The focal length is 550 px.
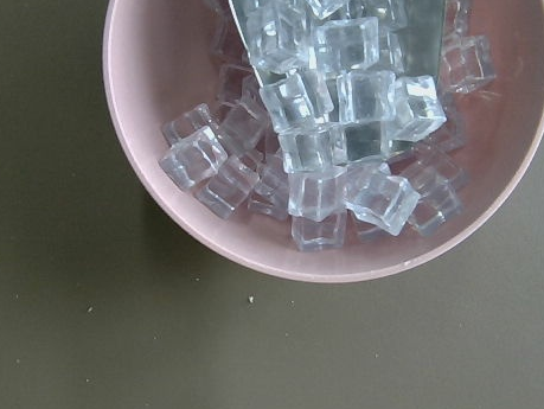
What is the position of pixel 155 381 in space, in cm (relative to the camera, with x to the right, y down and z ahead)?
(-7.1, 10.8, 33.6)

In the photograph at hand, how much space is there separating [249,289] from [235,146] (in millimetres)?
99

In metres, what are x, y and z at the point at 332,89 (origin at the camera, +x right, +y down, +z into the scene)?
(0.027, -0.052, 0.247)

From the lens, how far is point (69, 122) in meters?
0.337

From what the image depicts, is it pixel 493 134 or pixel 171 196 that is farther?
pixel 493 134

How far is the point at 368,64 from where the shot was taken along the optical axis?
0.243m

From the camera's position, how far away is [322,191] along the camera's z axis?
10.20 inches

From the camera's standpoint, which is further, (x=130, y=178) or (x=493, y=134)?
(x=130, y=178)

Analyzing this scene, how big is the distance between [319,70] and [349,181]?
5.3 cm

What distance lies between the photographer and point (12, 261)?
0.335 metres

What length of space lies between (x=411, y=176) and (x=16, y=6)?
260 mm

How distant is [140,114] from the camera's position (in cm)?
26.3

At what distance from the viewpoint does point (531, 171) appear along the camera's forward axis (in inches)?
13.38

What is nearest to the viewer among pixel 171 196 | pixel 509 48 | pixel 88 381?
pixel 171 196

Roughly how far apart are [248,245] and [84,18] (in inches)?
7.37

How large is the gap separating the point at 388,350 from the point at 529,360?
8.7 centimetres

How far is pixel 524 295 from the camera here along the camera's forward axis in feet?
1.112

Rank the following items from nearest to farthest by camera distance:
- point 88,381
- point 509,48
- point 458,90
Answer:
point 509,48 < point 458,90 < point 88,381

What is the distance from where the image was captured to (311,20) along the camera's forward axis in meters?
0.246

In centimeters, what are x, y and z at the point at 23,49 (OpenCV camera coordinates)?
(-15.3, -9.6, 33.7)

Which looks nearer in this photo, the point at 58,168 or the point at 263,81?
the point at 263,81

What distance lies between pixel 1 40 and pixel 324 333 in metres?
0.268

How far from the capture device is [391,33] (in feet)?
0.837
